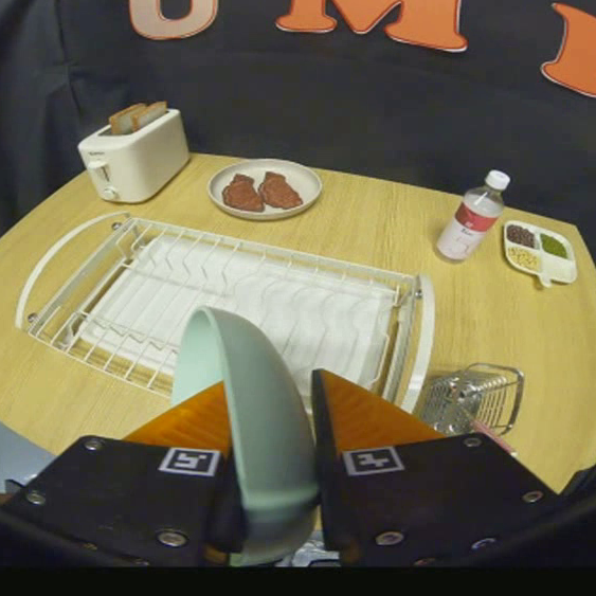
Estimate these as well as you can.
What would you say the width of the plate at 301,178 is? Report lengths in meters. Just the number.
0.203
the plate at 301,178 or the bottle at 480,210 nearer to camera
bottle
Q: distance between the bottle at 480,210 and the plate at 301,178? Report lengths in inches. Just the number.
13.1
